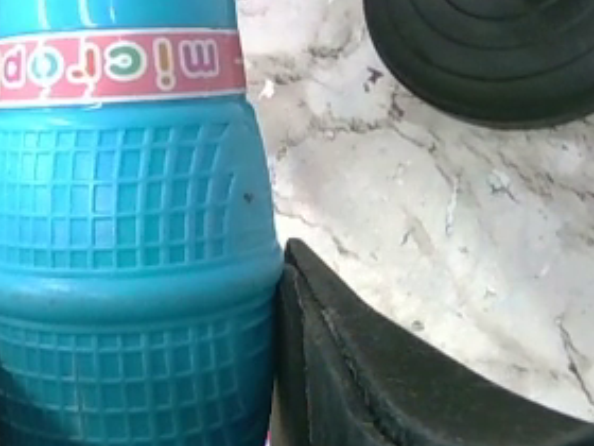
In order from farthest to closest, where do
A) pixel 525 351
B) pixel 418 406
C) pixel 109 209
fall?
pixel 525 351
pixel 109 209
pixel 418 406

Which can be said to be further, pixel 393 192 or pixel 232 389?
pixel 393 192

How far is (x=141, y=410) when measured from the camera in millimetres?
104

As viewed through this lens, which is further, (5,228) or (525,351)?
(525,351)

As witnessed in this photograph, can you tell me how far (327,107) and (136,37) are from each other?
9.01 inches

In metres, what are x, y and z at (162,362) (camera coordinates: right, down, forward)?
(-0.017, 0.017, 0.104)

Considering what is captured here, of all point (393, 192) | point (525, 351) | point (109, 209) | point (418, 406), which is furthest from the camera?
point (393, 192)

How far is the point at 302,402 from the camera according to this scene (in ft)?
0.343

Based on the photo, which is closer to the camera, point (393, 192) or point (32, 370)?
point (32, 370)

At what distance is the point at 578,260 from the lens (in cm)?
27.9

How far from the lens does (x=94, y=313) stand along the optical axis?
10.0cm

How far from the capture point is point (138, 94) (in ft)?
0.336

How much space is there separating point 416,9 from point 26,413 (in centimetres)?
22.9

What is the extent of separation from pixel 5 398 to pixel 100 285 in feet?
0.073

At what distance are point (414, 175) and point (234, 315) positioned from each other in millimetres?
207

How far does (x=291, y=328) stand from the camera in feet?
0.366

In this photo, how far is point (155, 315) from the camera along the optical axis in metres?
0.102

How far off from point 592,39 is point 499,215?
64 millimetres

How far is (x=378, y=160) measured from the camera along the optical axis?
12.41 inches

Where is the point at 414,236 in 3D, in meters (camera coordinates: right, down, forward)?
(0.040, 0.004, 0.305)

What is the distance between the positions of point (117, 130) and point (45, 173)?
1.1 cm

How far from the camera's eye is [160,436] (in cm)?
10.5

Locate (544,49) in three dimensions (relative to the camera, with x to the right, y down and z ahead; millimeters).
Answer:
(78, -56, 275)
